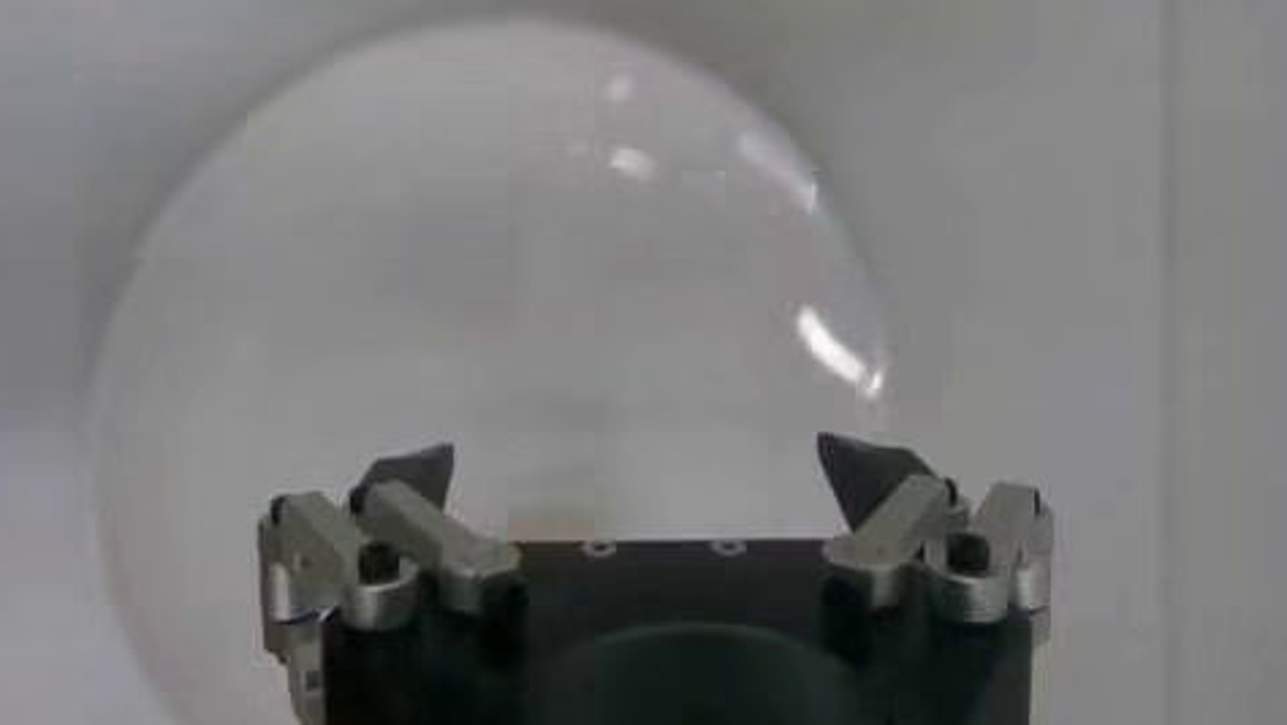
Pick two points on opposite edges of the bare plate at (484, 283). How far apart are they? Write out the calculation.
Real size ≈ 29.9 cm
Opposite edges: (97, 469), (828, 208)
Size in pixels = √((828 − 97)² + (469 − 208)²) = 776 px
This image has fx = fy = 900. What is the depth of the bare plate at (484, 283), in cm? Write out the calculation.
Depth = focal length × real size / size in pixels = 900 × 29.9 / 776 = 34.7 cm
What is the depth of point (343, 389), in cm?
33.8
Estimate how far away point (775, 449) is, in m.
0.396
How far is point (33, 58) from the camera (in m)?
0.312
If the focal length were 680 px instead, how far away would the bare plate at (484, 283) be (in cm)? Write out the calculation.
Depth = focal length × real size / size in pixels = 680 × 29.9 / 776 = 26.2 cm
